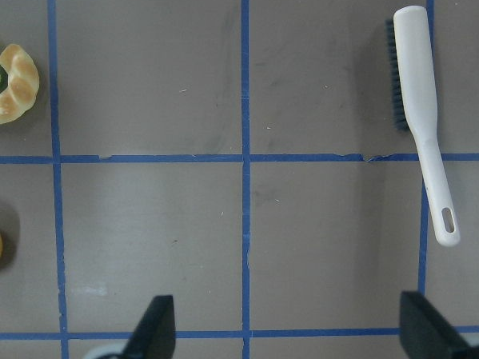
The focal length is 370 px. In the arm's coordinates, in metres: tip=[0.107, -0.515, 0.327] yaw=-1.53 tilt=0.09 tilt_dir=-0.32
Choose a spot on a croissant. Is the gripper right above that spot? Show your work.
Croissant: pixel (18, 95)
Going straight down, the gripper lands at: (261, 208)
Gap right in the image ≈ -0.291 m
Gap up in the image ≈ 0.149 m
Image right, in the arm's axes = (cos(yaw), sin(yaw)) = (cos(-1.53), sin(-1.53)) = (0.041, -0.999)
Image up, in the arm's axes = (-sin(yaw), cos(yaw)) = (0.999, 0.041)
Move = gap right * image right + gap up * image up = -0.291 * (0.041, -0.999) + 0.149 * (0.999, 0.041) = (0.137, 0.297) m
New position = tip + move = (0.107, -0.515) + (0.137, 0.297) = (0.244, -0.218) m
Length of the move = sqrt(0.137^2 + 0.297^2) = 0.327 m
Lined up (within 0.02 m)? 0.327 >= 0.02, so no
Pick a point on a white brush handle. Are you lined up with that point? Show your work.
White brush handle: pixel (411, 19)
Going straight down, the gripper lands at: (261, 208)
Gap right in the image ≈ 0.179 m
Gap up in the image ≈ 0.223 m
Image right, in the arm's axes = (cos(yaw), sin(yaw)) = (cos(-1.53), sin(-1.53)) = (0.041, -0.999)
Image up, in the arm's axes = (-sin(yaw), cos(yaw)) = (0.999, 0.041)
Move = gap right * image right + gap up * image up = 0.179 * (0.041, -0.999) + 0.223 * (0.999, 0.041) = (0.230, -0.170) m
New position = tip + move = (0.107, -0.515) + (0.230, -0.170) = (0.337, -0.685) m
Length of the move = sqrt(0.230^2 + (-0.170)^2) = 0.286 m
Lined up (within 0.02 m)? 0.286 >= 0.02, so no
